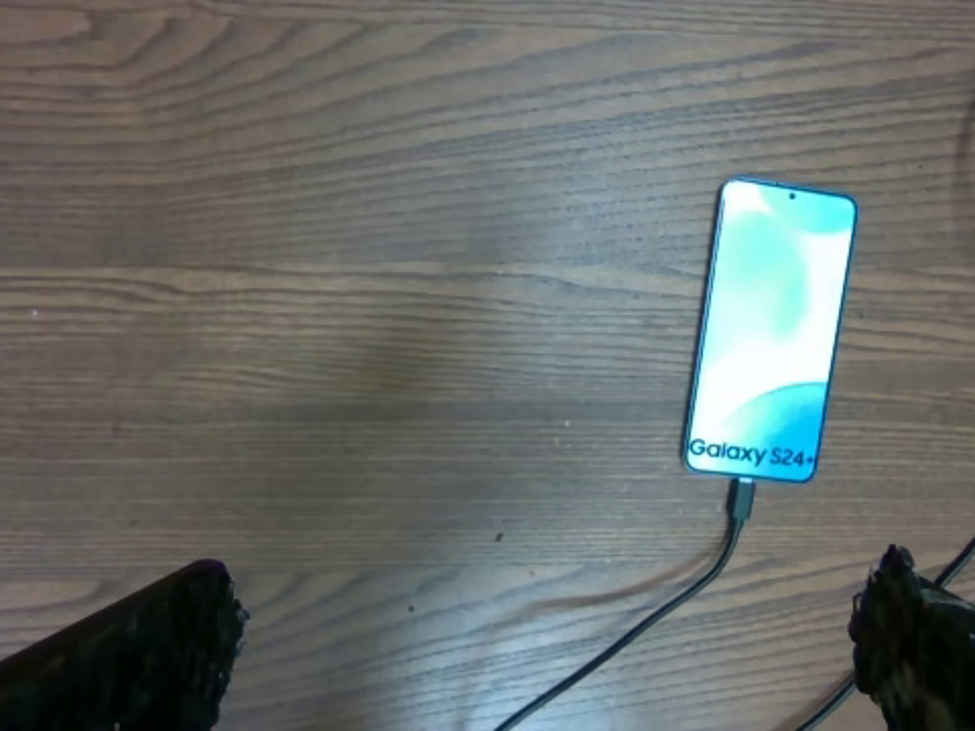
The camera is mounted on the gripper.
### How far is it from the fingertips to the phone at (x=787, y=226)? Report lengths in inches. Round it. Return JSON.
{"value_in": 12}

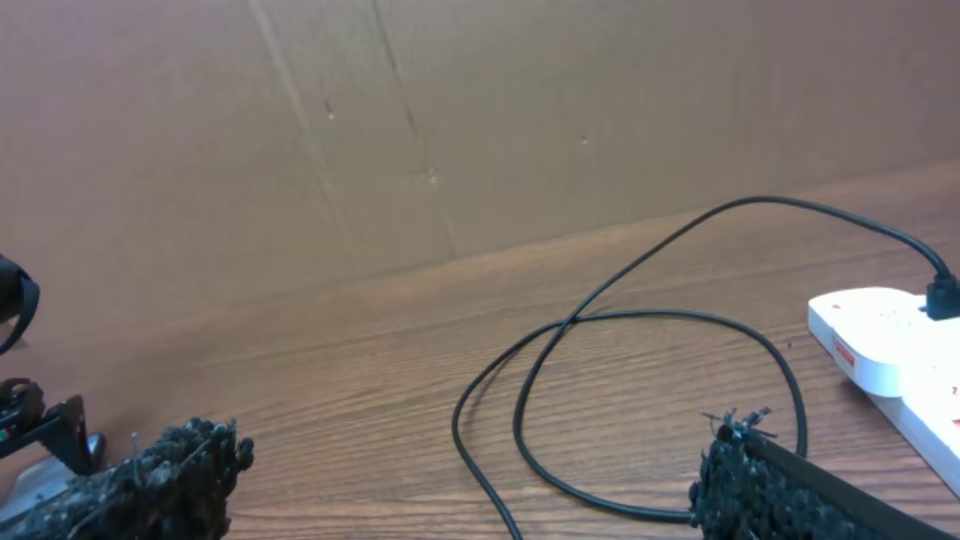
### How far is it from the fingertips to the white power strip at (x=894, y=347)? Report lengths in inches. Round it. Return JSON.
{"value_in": 11}

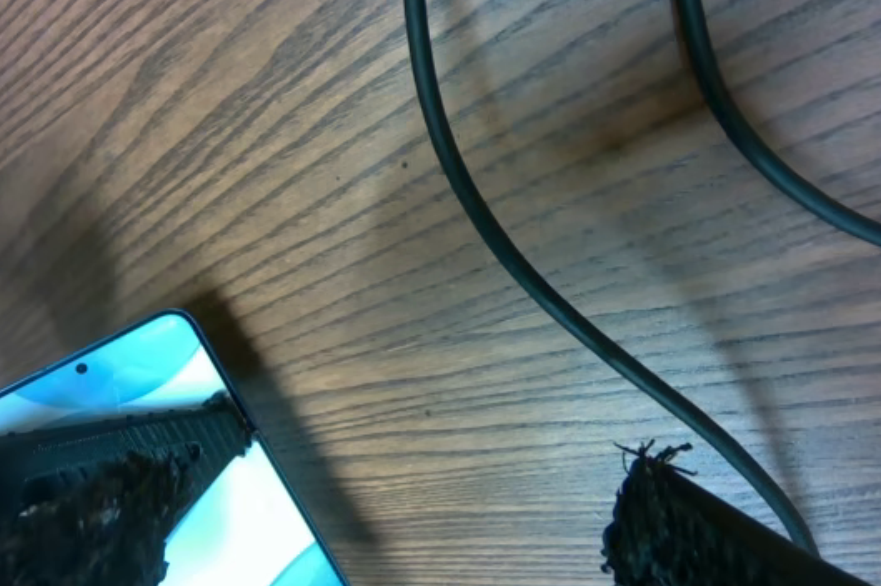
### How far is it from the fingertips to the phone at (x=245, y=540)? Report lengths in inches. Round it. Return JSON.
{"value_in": 5}

